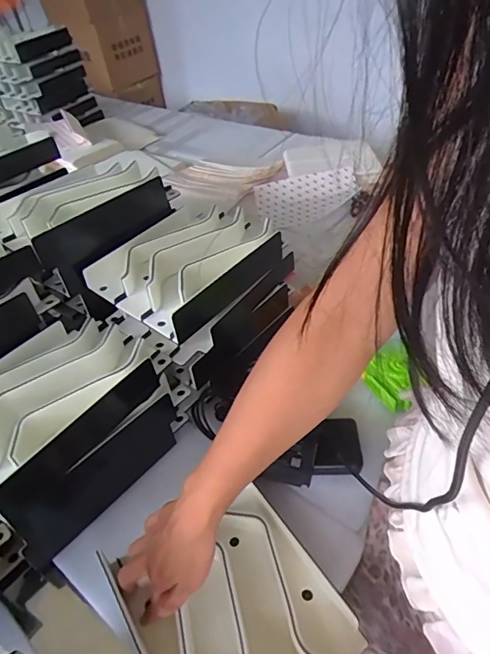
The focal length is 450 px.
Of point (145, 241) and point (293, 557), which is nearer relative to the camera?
point (293, 557)

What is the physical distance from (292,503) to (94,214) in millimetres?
453

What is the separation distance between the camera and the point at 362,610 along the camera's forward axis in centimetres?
55.2

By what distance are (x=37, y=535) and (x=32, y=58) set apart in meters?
1.32

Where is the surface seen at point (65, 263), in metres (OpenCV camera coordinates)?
(-0.244, -0.087, 0.613)

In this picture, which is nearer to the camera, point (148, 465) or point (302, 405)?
point (302, 405)

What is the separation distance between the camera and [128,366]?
0.54m

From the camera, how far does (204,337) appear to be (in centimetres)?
60.6

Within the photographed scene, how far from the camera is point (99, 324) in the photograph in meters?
0.65

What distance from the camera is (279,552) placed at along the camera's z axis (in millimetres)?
495

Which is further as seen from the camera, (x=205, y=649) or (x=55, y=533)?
(x=55, y=533)

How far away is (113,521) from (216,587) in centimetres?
15.3

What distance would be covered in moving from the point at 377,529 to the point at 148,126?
1.47 meters

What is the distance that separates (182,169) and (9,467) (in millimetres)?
909

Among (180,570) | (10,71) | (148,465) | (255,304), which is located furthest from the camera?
(10,71)

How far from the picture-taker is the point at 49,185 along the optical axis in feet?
2.31

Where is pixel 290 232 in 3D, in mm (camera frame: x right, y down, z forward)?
(101, -209, 998)

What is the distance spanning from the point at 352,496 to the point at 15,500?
15.36 inches

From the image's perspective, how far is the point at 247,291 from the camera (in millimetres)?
632

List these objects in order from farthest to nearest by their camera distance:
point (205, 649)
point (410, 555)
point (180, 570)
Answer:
1. point (205, 649)
2. point (180, 570)
3. point (410, 555)

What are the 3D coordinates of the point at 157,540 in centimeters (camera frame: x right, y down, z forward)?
(-8.4, 20.4, 43.1)

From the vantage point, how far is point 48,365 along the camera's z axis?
1.918 feet

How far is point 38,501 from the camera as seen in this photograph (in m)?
0.52
